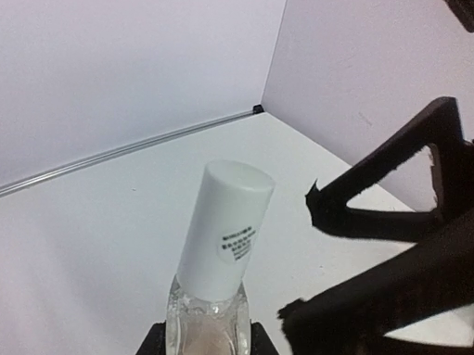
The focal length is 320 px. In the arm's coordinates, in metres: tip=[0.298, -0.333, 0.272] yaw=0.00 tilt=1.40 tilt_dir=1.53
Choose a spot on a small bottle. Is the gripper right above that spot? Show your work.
Small bottle: pixel (209, 323)
Spot straight below the gripper: (211, 333)
Error right in the picture ~ -0.005 m
Error up in the picture ~ -0.009 m, after correcting for the viewing angle (in raw pixels, the point is above the landing spot)
Picture right, in the arm's axes = (cos(yaw), sin(yaw)) = (cos(0.00), sin(0.00)) = (1.000, 0.000)
Picture up, in the arm's axes = (-sin(yaw), cos(yaw)) = (0.000, 1.000)
Move = error right * picture right + error up * picture up = -0.005 * (1.000, 0.000) + (-0.009) * (0.000, 1.000) = (-0.005, -0.009) m
Target = tip + move = (0.298, -0.333) + (-0.005, -0.009) = (0.293, -0.342) m
Distance to move = sqrt((-0.005)**2 + (-0.009)**2) = 0.010 m
Lined up (within 0.02 m)? 0.010 < 0.02, so yes
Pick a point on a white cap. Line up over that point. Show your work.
White cap: pixel (235, 191)
Spot straight below the gripper: (211, 333)
Error right in the picture ~ -0.005 m, after correcting for the viewing angle (in raw pixels, the point is right of the landing spot)
Error up in the picture ~ 0.005 m
Picture right, in the arm's axes = (cos(yaw), sin(yaw)) = (cos(0.00), sin(0.00)) = (1.000, 0.000)
Picture up, in the arm's axes = (-sin(yaw), cos(yaw)) = (0.000, 1.000)
Move = error right * picture right + error up * picture up = -0.005 * (1.000, 0.000) + 0.005 * (0.000, 1.000) = (-0.005, 0.005) m
Target = tip + move = (0.298, -0.333) + (-0.005, 0.005) = (0.293, -0.328) m
Distance to move = sqrt((-0.005)**2 + 0.005**2) = 0.007 m
Already lined up (within 0.02 m)? 0.007 < 0.02, so yes
